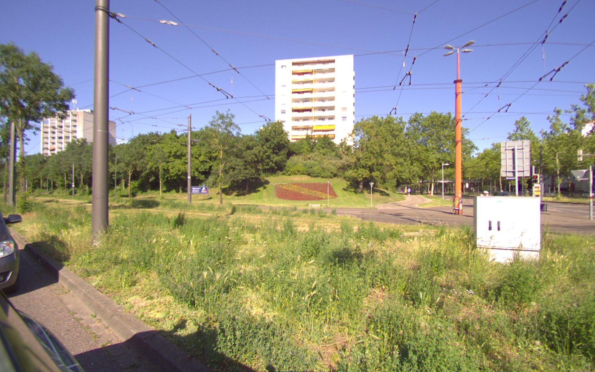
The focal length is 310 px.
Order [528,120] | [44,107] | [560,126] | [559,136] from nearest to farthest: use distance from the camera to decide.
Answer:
[44,107]
[559,136]
[560,126]
[528,120]

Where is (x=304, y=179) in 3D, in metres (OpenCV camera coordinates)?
(2.02, -0.83, 52.81)

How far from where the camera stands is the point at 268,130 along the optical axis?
52221 millimetres

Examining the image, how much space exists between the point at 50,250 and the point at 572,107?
5108cm

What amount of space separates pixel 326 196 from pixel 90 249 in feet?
130

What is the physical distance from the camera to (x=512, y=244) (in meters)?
6.46

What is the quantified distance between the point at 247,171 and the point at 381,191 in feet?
79.1

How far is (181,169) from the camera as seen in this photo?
51246 mm

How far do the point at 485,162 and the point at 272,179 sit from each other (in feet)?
187

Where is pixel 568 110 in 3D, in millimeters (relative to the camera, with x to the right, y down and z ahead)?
(33251, -8700, 37291)

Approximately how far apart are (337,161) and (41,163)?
222ft

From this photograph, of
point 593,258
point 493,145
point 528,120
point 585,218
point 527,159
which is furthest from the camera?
point 493,145

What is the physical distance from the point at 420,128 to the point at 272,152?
41134mm

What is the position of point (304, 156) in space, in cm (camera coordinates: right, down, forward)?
(221, -522, 5726)

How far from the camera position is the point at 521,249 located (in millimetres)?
6355

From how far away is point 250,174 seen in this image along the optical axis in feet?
143

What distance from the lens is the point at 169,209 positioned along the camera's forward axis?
22781mm

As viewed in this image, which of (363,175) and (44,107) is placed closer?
(44,107)

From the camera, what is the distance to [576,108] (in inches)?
1468

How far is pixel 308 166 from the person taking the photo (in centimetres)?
5356

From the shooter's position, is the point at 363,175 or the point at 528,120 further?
the point at 528,120

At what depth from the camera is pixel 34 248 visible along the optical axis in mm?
7021

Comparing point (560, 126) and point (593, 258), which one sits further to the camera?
point (560, 126)
